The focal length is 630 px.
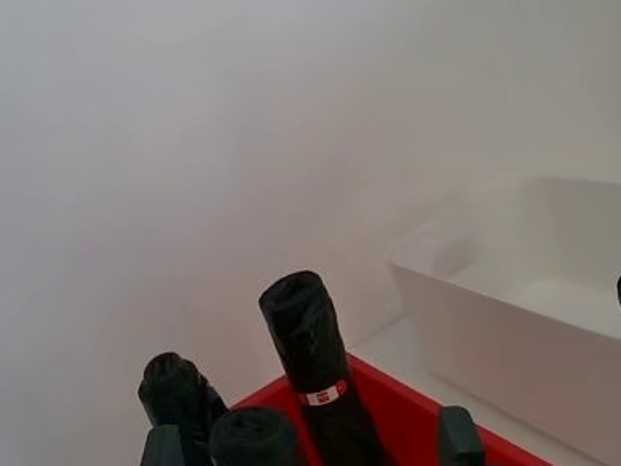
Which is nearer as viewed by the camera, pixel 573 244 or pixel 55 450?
pixel 55 450

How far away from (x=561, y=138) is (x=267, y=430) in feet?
1.945

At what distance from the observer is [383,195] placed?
24.56 inches

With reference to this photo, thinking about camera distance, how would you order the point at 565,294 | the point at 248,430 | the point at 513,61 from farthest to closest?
1. the point at 513,61
2. the point at 565,294
3. the point at 248,430

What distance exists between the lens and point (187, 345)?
54.3 centimetres

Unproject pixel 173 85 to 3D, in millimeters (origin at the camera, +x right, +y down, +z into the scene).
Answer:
(-109, -117, 495)

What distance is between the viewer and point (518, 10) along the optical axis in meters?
0.672

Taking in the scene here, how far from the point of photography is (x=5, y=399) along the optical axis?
47.0 cm

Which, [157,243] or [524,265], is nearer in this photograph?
[157,243]

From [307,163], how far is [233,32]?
0.132 meters

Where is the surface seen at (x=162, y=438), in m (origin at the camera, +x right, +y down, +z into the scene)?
(-0.041, 0.056, 0.170)

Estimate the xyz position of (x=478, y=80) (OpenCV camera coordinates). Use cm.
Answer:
(17.4, -15.9, 66.1)

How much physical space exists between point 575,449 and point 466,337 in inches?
4.04

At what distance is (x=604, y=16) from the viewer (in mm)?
745

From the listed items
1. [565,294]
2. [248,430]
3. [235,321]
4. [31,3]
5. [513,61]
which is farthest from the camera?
[513,61]

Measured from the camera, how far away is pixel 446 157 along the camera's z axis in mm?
657

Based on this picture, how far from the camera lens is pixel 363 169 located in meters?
0.605

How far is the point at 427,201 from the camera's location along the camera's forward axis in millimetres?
655

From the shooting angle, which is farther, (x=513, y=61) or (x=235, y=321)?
(x=513, y=61)

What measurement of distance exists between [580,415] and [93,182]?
0.379 m

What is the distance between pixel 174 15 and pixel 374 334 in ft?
1.189

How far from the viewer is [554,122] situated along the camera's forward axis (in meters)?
0.733

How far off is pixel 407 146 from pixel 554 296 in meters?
0.201
